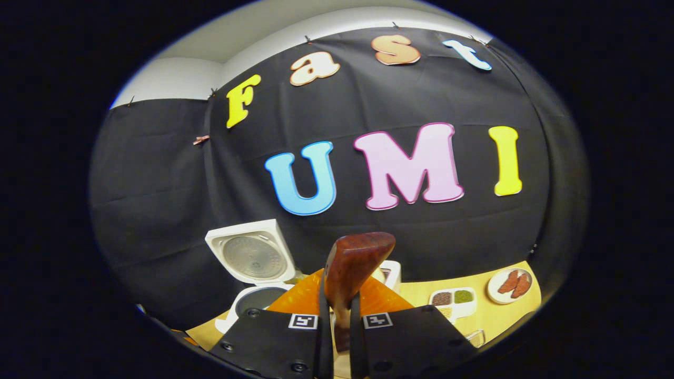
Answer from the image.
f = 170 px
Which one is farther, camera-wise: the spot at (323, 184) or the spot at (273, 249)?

the spot at (323, 184)

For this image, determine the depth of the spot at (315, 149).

61.5 centimeters

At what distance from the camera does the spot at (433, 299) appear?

37.6 centimeters

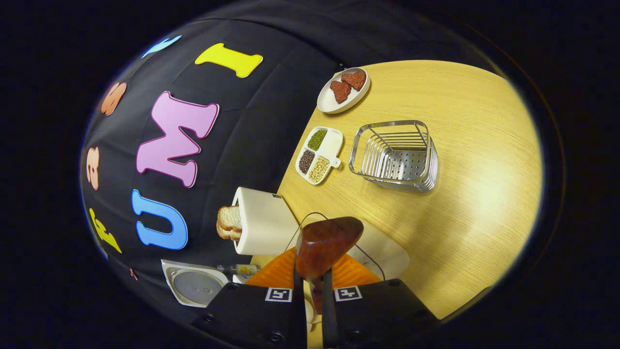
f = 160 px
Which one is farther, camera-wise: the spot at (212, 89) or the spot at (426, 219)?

the spot at (212, 89)

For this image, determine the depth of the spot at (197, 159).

46.2 centimeters

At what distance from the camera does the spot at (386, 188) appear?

23.1 centimeters

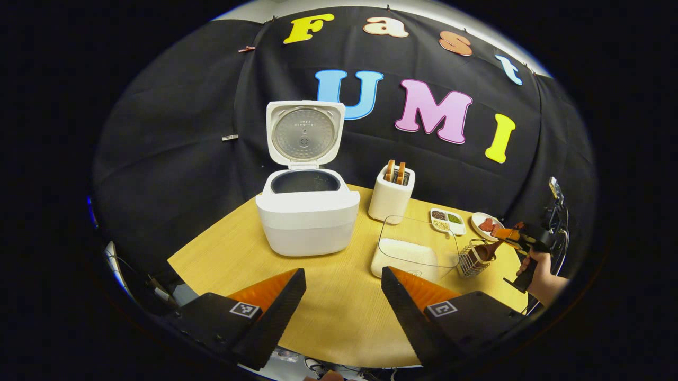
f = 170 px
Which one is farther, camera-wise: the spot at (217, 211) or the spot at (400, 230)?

the spot at (217, 211)

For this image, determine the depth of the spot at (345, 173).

85.3 centimeters

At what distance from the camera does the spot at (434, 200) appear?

77.4 centimeters

